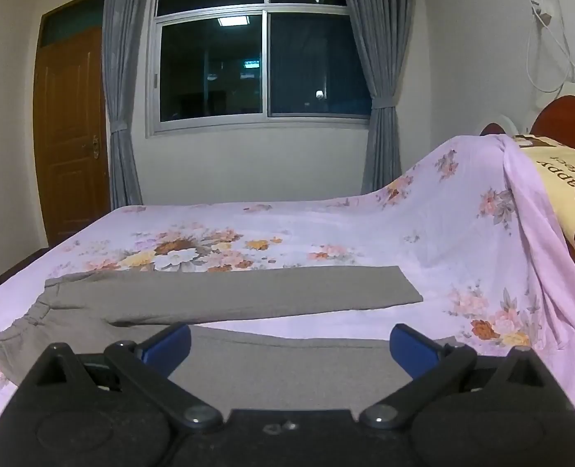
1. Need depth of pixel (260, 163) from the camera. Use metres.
2.132
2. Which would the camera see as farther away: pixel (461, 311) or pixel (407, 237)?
pixel (407, 237)
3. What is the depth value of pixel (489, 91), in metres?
1.284
